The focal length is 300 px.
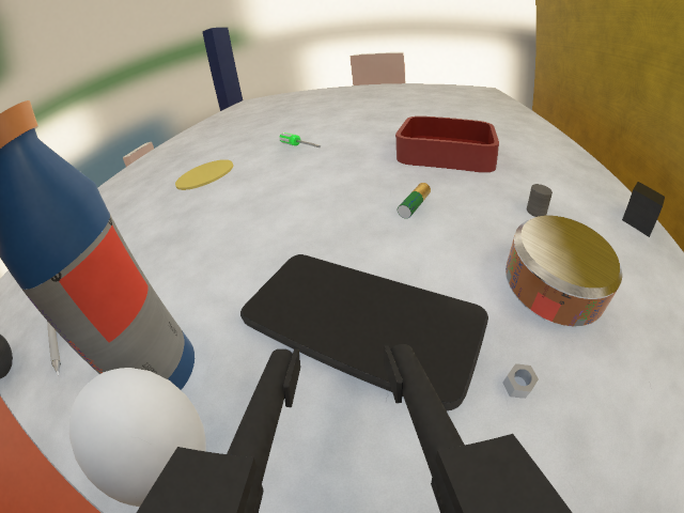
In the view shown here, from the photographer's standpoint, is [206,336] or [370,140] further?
[370,140]

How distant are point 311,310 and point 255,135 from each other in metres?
0.505

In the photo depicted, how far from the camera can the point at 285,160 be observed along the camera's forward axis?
1.375 ft

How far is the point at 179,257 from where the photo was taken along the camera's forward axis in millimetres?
263

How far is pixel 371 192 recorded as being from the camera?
311 millimetres

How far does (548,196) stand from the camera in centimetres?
23.0

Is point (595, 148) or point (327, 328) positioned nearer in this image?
point (327, 328)

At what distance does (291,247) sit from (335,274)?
6.1 centimetres

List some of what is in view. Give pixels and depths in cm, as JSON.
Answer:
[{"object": "phone", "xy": [368, 320], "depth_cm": 17.4}, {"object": "cylinder", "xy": [539, 200], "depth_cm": 23.6}, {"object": "nut", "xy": [525, 375], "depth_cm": 13.3}, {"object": "battery", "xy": [414, 200], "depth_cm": 26.4}, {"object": "can", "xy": [562, 270], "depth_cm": 14.5}, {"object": "bottle", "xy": [79, 260], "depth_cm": 9.1}]

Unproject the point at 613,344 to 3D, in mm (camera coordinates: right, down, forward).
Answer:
(176, 57, 134)

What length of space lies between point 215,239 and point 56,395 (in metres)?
0.210

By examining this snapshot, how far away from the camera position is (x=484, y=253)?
217 millimetres

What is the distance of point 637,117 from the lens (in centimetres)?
34.6

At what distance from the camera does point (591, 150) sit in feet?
1.804

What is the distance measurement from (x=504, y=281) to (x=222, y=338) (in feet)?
0.647

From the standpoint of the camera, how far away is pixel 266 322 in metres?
0.181

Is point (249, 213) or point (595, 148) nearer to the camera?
point (249, 213)

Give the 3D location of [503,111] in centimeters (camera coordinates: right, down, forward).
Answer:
(37.7, -33.7, 57.9)
